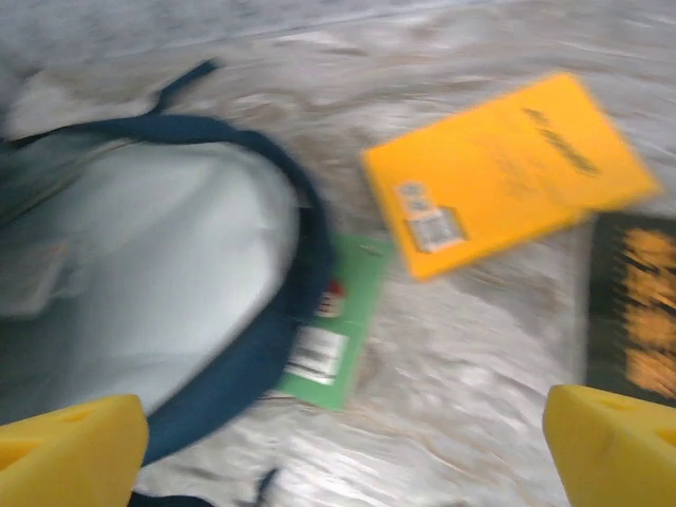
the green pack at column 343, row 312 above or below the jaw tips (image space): Above
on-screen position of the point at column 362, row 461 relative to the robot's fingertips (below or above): Below
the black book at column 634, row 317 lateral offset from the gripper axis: Right 0.210 m
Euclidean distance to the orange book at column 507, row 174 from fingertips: 0.323 m
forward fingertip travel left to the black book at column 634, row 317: 0.176 m
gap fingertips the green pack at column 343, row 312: 0.270 m
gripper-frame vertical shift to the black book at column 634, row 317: Down 0.098 m
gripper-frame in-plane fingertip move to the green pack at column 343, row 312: Right 0.002 m and down 0.133 m
